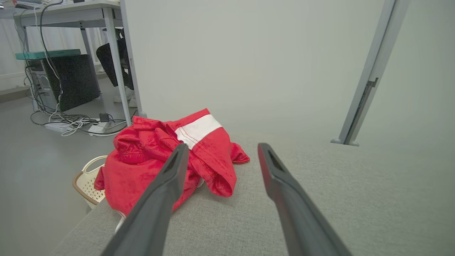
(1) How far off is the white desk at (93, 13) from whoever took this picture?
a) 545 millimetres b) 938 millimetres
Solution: b)
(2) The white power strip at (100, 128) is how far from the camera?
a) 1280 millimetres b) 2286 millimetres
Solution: a)
